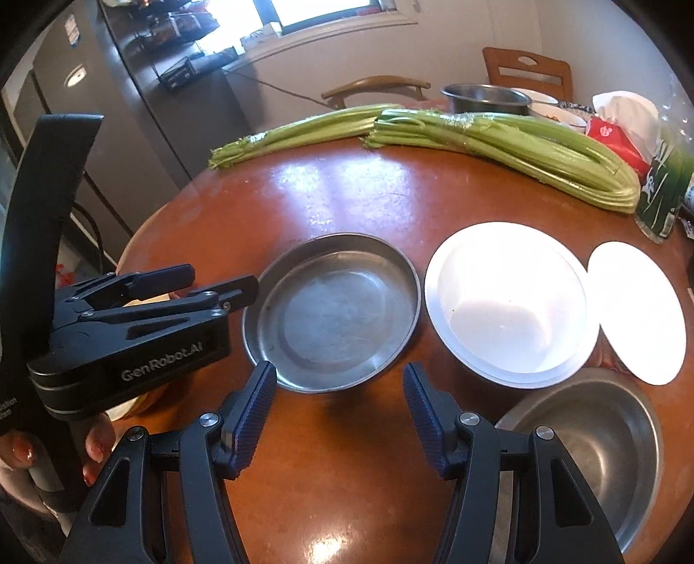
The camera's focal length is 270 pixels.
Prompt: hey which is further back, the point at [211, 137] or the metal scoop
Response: can't see any metal scoop

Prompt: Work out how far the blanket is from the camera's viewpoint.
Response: can't see any blanket

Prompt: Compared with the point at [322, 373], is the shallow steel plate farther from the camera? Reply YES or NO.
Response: YES

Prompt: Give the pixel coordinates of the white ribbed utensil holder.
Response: not in this picture

